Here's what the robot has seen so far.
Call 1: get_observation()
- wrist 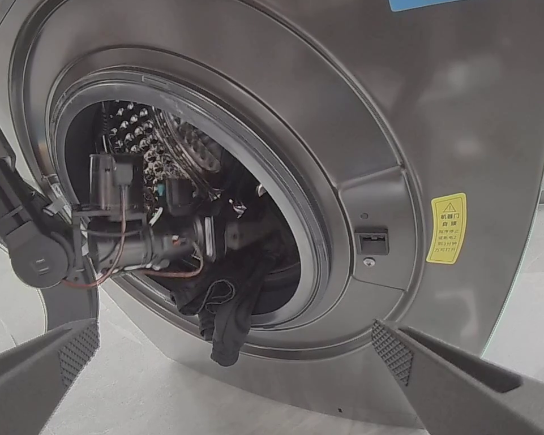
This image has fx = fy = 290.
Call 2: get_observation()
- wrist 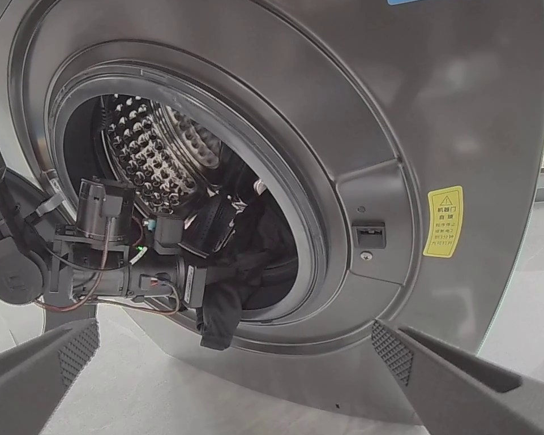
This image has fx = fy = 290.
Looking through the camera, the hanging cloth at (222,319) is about 322 millimetres away.
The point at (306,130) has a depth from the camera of 166 millimetres.
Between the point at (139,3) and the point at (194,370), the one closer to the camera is the point at (139,3).
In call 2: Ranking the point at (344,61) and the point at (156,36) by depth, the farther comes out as the point at (156,36).
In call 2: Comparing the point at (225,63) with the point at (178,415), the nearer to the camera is the point at (225,63).
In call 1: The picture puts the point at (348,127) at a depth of 150 millimetres.
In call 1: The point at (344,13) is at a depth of 107 millimetres.
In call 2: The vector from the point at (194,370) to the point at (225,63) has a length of 685 millimetres.
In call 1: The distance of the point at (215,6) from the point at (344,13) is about 65 millimetres.
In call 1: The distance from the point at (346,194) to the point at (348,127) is 48 millimetres.
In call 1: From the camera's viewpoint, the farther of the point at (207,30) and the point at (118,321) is the point at (118,321).
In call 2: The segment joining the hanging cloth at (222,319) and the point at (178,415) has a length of 424 millimetres.
